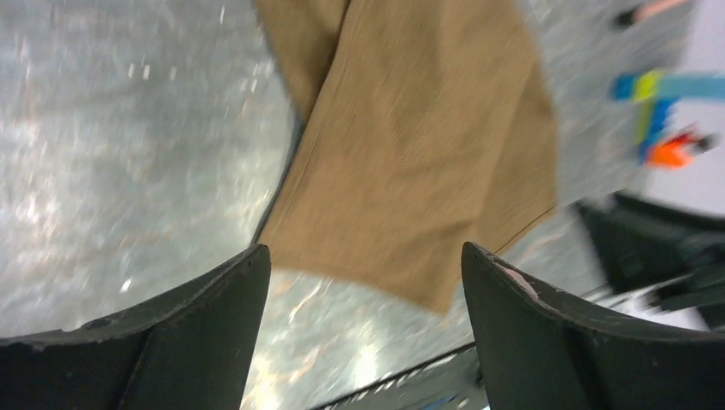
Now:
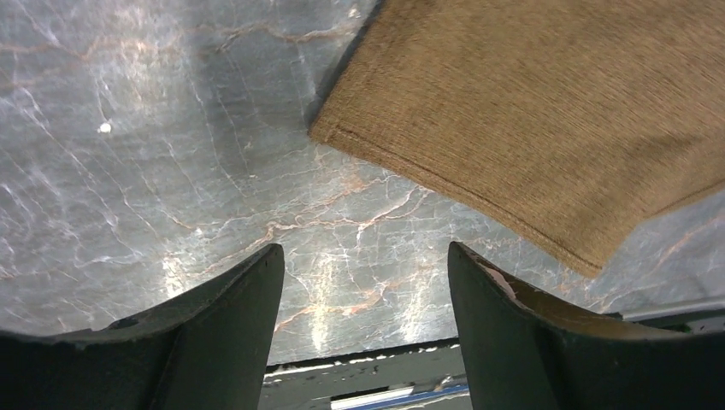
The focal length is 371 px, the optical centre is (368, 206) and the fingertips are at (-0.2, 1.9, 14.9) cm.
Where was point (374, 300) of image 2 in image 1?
[311, 362]
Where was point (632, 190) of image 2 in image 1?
[450, 256]
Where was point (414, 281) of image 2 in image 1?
[336, 342]
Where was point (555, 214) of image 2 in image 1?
[413, 279]
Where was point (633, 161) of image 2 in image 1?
[444, 240]
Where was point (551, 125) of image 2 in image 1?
[394, 227]
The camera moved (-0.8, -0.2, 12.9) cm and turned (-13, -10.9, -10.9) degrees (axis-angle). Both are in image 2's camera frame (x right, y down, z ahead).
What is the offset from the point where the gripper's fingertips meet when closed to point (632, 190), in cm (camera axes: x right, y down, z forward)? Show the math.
In image 1: (450, 256)
Lens distortion: small
Without the rotation = (450, 256) rotated by (13, 10.9, 10.9) degrees = (523, 195)
Disparity in x = 523 − 632 = -109 px
Pixels from centre = 523 − 368 = 155 px
Depth = (focal length × move right − pixels from centre × move ahead) ÷ disparity = (371 × (-0.8) − 155 × 12.9) ÷ (-109) = (-296.8 − 1999.5) ÷ (-109) = -2296.3 ÷ (-109) = 21.1 cm
Right of the camera ≈ 15.2 cm
Down from the camera ≈ -0.9 cm
Offset = (right, down, depth) − fingertips = (15.2, -0.9, 21.1) − (-0.2, 1.9, 14.9) = (15.4, -2.8, 6.2) cm
If I closed now, would that point be between the fingertips? no
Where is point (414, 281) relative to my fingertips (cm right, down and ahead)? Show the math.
In image 1: (336, 342)
Lens distortion: small, but the parallax is too slight for a reliable depth
Estimated depth ≈ 23.7 cm
Right of the camera = (x − centre x) × depth ÷ focal length = (414 − 368) × 23.7 ÷ 371 = 2.9 cm
Down from the camera = (y − centre y) × depth ÷ focal length = (281 − 206) × 23.7 ÷ 371 = 4.8 cm
Offset = (right, down, depth) − fingertips = (2.9, 4.8, 23.7) − (-0.2, 1.9, 14.9) = (3.1, 2.9, 8.8) cm
If I closed now, would that point be between the fingertips? no
